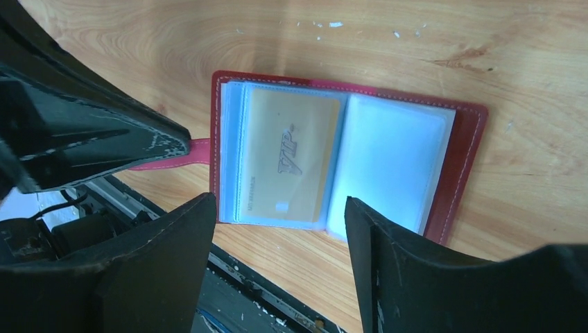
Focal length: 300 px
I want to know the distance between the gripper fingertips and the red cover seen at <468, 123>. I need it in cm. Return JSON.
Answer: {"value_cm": 10.5}
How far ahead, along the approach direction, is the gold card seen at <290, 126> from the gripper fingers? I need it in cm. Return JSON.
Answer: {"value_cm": 5.1}
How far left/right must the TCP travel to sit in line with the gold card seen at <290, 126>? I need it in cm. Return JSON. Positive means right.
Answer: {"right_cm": 0.6}
